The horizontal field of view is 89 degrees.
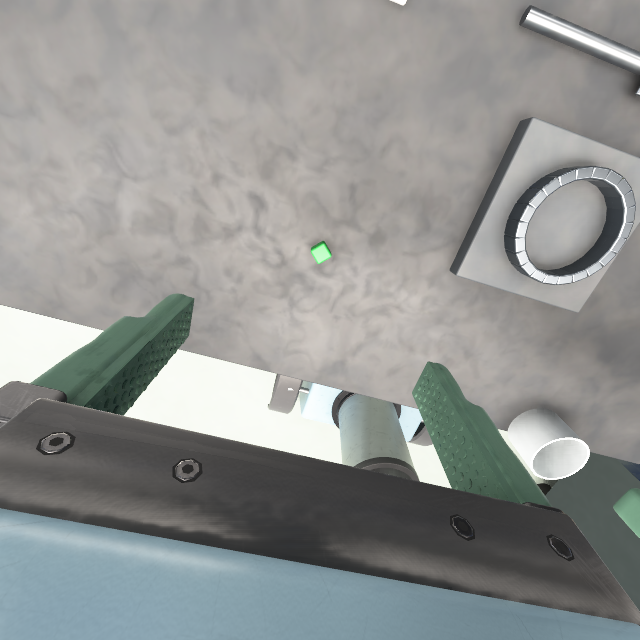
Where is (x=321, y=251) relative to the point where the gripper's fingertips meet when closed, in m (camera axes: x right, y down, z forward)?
(0.006, -0.079, 0.158)

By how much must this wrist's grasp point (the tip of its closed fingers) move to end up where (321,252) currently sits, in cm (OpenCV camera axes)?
(0.6, -7.8, 15.9)

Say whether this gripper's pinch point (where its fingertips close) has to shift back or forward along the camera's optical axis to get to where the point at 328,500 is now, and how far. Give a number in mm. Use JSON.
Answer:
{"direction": "back", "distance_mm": 96}

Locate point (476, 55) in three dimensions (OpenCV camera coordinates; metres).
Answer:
(0.127, -0.214, 0.262)

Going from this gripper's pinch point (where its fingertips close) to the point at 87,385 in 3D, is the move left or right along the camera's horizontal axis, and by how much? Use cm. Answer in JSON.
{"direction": "left", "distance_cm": 5.4}

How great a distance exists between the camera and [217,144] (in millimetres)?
287

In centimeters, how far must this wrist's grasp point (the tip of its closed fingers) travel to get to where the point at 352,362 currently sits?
23.4

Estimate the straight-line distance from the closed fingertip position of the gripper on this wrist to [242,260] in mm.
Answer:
207

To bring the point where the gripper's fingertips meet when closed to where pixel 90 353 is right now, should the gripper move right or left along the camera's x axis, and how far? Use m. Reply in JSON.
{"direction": "left", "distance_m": 0.059}

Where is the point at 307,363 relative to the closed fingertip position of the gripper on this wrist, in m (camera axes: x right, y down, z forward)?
(-0.010, 0.038, 0.228)

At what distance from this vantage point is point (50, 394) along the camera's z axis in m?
0.070

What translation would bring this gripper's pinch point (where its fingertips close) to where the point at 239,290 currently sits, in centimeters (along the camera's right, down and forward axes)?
(-8.1, -4.5, 19.1)

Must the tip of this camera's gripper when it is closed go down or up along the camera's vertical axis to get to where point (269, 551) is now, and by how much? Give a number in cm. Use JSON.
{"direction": "down", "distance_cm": 2.0}

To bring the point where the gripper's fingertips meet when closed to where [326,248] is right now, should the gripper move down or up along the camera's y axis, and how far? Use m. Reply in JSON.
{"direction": "up", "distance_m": 0.082}

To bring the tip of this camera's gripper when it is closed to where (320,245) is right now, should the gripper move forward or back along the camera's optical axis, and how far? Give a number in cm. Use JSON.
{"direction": "forward", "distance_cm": 15.6}

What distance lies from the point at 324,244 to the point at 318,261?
1.7 centimetres

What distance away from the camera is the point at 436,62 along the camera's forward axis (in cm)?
26.4

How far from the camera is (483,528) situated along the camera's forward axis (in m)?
0.061

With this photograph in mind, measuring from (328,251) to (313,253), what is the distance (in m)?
0.015

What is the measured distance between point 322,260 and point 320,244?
0.050 ft
